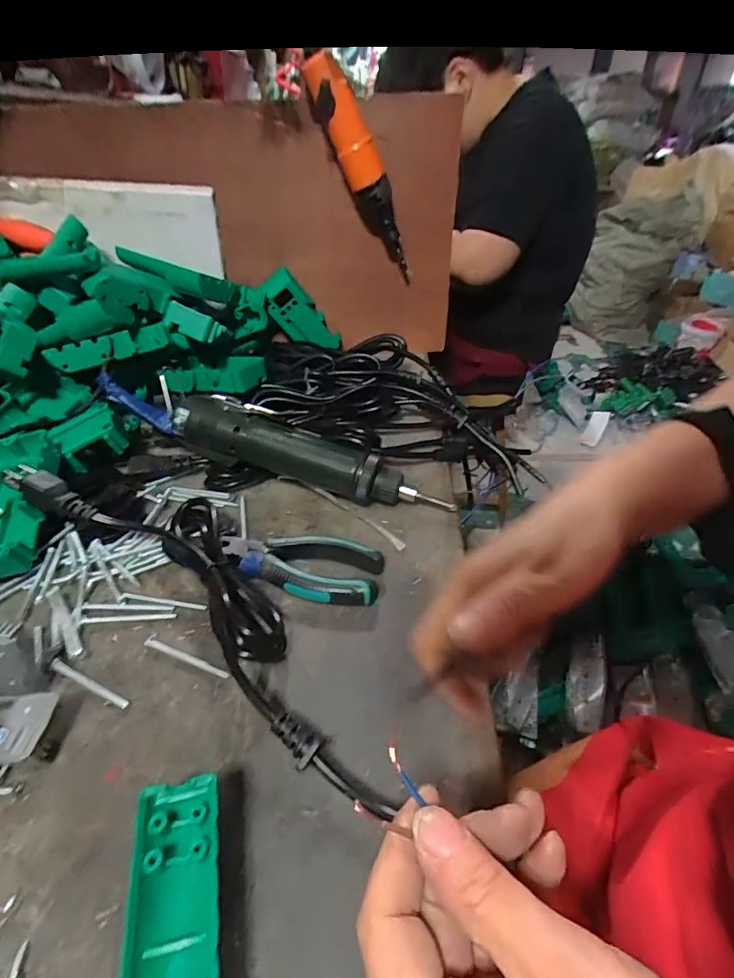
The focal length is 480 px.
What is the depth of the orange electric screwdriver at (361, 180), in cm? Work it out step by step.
Opposite edges: (310, 50), (407, 283)
True span parallel to the image plane ≈ 27.3 cm
Apparent span = √((407 − 310)² + (283 − 50)²) = 252 px
Depth = focal length × true span / apparent span = 480 × 27.3 / 252 = 52.0 cm
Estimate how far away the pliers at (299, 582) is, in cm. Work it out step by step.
Opposite edges: (224, 553), (383, 568)
True span parallel to the image plane ≈ 11.5 cm
Apparent span = √((383 − 224)² + (568 − 553)²) = 160 px
Depth = focal length × true span / apparent span = 480 × 11.5 / 160 = 34.5 cm
